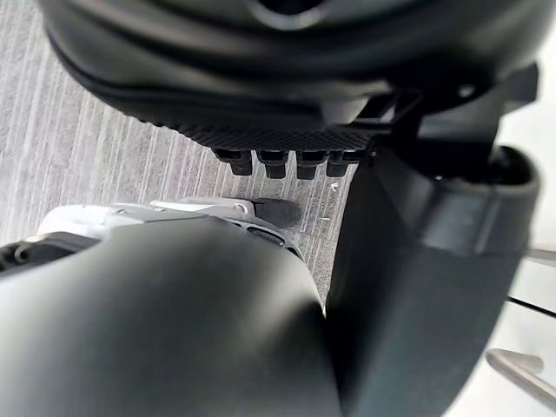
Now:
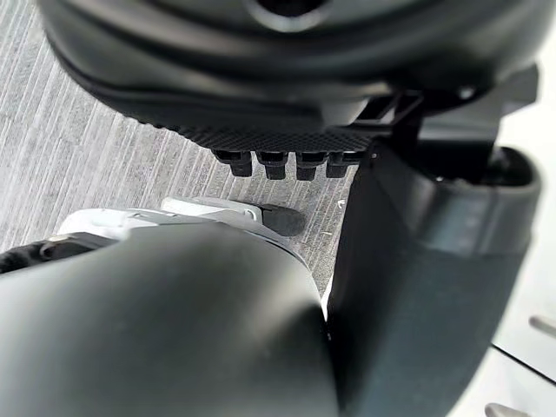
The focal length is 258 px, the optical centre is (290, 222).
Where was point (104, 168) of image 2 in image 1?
[96, 187]
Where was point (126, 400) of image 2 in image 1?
out of view
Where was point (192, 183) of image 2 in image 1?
[183, 189]
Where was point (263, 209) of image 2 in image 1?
[256, 203]
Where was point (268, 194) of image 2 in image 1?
[260, 188]
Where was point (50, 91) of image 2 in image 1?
[35, 120]
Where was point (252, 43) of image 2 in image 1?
on the gripper
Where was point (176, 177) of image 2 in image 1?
[167, 185]
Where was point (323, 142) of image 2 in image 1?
on the gripper
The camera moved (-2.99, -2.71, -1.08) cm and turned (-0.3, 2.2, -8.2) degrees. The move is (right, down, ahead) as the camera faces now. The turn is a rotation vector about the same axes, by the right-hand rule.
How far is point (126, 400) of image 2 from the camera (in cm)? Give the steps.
In image 1: out of view, so can't triangulate
Depth by eye ≈ 4.5 cm
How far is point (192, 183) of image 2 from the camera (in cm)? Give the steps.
In image 1: (183, 189)
Lens distortion: small
Without the rotation = (183, 189) rotated by (0.3, -2.2, 8.2) degrees = (177, 171)
Shift in x = 177 − 192 = -15 px
Pixels from centre = 177 − 290 = -113 px
Depth = (focal length × move right − pixels from centre × move ahead) / shift = (258 × (-2.99) − (-113) × (-1.08)) / (-15) = (-771.42 − 122.04) / (-15) = -893.46 / (-15) = 59.6 cm
